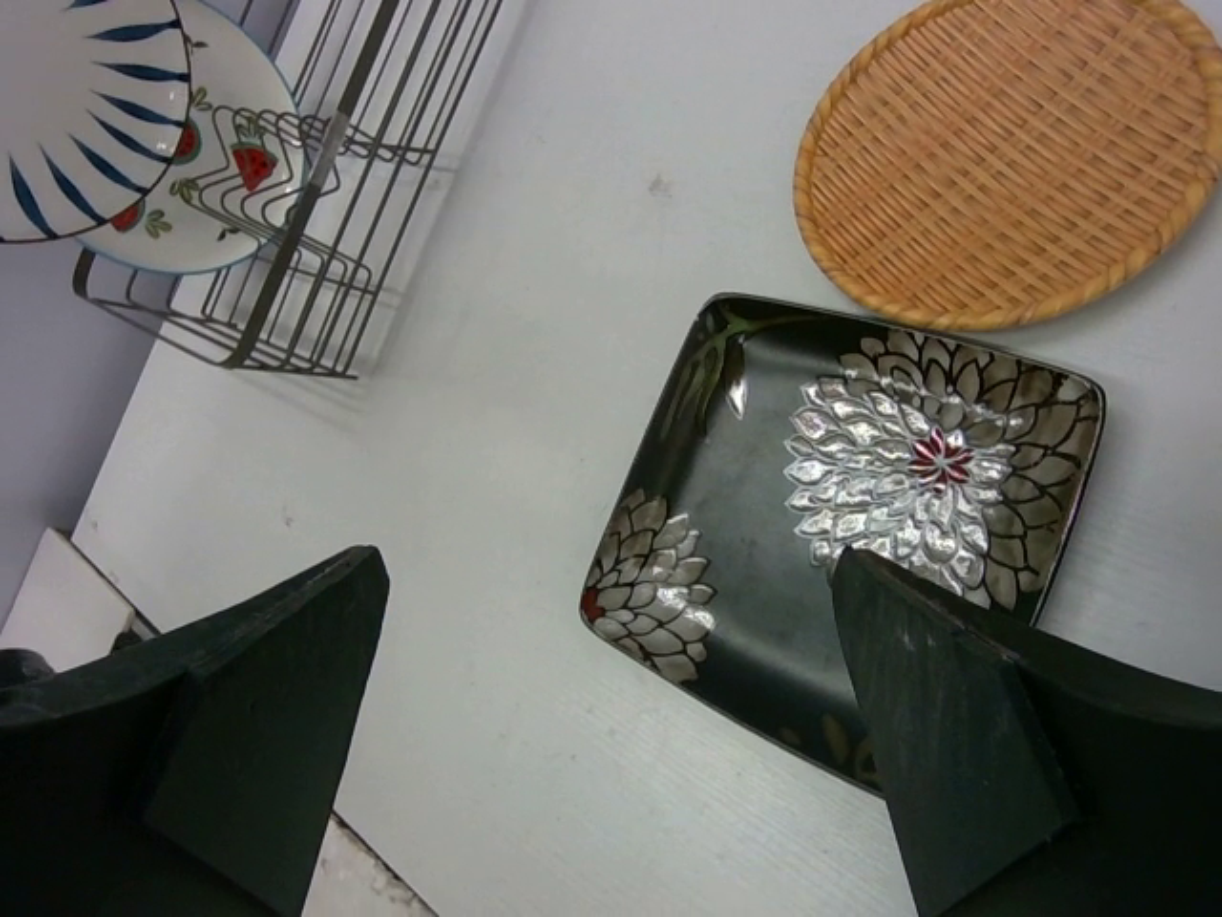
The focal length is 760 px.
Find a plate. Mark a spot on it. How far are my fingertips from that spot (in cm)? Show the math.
Where the fingertips would meet: pixel (604, 561), depth: about 14.9 cm
Plate: pixel (812, 434), depth: about 36.9 cm
Ahead = object depth - fingertip depth = 36.9 - 14.9 = 22.0 cm
Right of the fingertips: about 10.2 cm
Down from the fingertips: about -3.1 cm
Total distance = sqrt(ahead^2 + right^2 + down^2) = sqrt(22.0^2 + 10.2^2 + (-3.1)^2) = 24.4 cm
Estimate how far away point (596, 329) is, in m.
0.45
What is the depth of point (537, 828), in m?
0.40
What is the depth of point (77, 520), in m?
0.74
